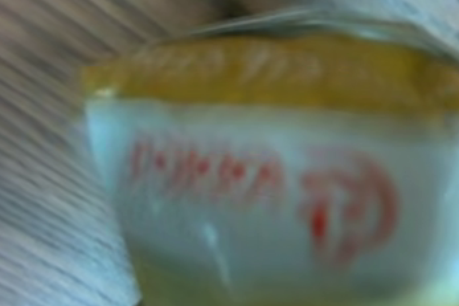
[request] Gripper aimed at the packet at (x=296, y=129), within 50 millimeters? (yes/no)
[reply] Yes
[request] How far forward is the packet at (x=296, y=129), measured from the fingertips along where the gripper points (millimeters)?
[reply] 11
